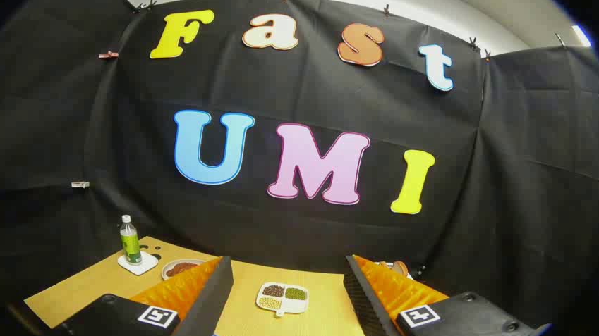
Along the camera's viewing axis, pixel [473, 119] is 32.6 inches out.
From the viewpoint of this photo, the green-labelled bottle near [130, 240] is 23.6 inches away.
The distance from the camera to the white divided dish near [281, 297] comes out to 24.6 inches.
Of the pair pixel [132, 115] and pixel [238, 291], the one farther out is pixel [132, 115].
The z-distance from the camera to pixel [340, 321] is 20.4 inches.
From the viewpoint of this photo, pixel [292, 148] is 33.2 inches away.
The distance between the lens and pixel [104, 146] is 32.2 inches.
